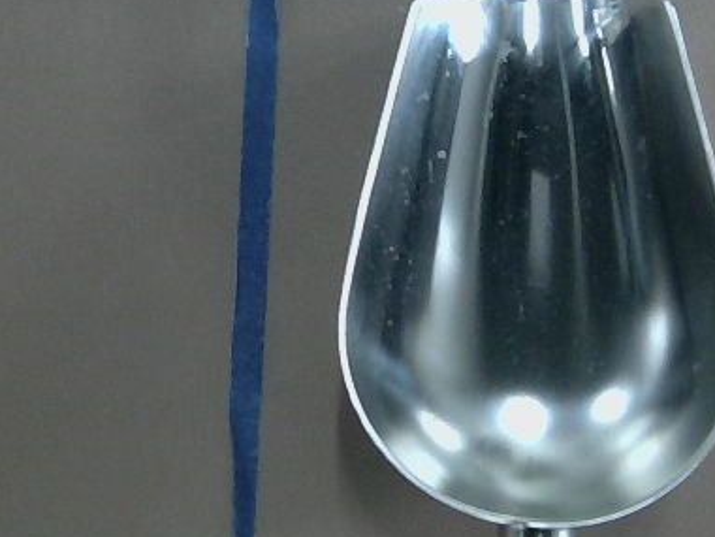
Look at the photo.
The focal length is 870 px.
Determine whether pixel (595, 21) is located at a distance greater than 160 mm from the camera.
Yes.
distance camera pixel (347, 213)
260 mm.
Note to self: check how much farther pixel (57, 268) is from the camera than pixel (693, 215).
36 mm.
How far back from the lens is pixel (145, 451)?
265 mm.
